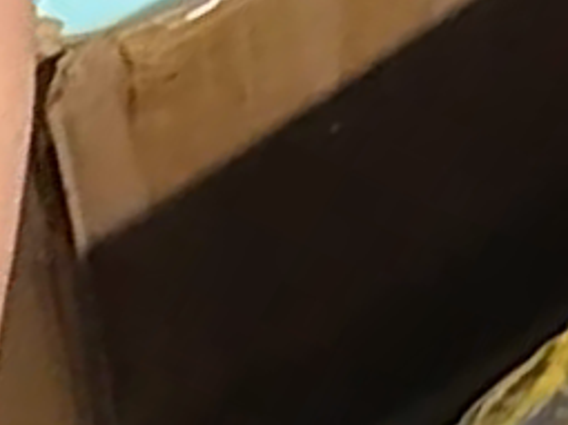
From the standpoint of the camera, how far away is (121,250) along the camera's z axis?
107.8 centimetres

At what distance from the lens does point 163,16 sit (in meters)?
0.69

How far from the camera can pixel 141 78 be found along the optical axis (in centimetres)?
70.4

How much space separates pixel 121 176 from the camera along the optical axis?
2.442 feet

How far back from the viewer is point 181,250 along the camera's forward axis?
1099 millimetres

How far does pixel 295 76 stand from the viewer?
0.75 meters

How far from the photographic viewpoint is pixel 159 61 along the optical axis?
2.301 feet

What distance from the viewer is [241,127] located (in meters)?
0.74
